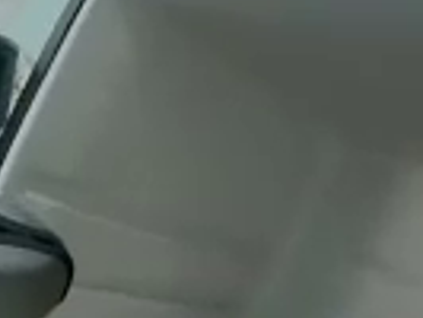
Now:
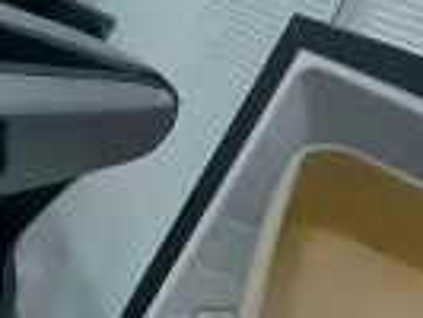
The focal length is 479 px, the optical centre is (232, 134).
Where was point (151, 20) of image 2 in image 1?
hidden
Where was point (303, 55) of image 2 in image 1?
out of view
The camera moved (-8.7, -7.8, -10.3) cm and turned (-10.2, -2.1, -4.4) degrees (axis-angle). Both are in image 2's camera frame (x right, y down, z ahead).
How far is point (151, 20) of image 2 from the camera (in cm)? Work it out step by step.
Match in image 1: hidden, so can't triangulate
Depth ~ 151.6 cm
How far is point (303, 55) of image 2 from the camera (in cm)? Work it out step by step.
Match in image 1: out of view, so can't triangulate
Depth ~ 30.9 cm
